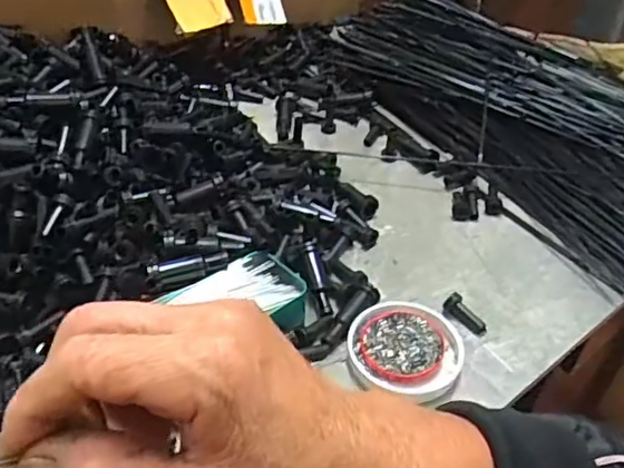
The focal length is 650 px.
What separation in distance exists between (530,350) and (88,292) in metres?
0.363

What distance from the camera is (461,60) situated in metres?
0.829

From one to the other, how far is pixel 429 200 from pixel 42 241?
38.5cm

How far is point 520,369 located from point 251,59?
22.52 inches

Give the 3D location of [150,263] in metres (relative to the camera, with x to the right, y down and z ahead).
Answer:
(-0.127, 0.023, 0.514)

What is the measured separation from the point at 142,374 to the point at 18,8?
0.656m

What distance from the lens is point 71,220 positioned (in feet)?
1.689

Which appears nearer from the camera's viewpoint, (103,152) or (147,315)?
(147,315)

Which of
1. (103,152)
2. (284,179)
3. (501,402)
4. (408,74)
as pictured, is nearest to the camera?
(501,402)

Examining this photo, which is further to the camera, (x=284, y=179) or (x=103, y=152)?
(x=284, y=179)

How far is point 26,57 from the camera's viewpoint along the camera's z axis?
0.683 metres

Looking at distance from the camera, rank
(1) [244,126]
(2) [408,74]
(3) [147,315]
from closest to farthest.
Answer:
(3) [147,315]
(1) [244,126]
(2) [408,74]

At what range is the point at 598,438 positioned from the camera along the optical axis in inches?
10.71

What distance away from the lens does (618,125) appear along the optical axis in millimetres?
786

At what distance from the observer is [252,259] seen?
0.550 m

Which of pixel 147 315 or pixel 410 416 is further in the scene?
pixel 410 416

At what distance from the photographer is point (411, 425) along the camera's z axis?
0.789 ft

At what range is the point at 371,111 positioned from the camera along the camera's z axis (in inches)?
32.89

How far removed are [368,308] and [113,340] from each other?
373 millimetres

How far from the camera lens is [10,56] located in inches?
25.91

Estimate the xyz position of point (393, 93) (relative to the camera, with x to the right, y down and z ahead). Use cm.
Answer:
(10.5, -18.1, 83.5)

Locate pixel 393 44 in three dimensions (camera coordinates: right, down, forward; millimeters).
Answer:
(112, -261, 892)

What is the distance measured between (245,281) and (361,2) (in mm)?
695
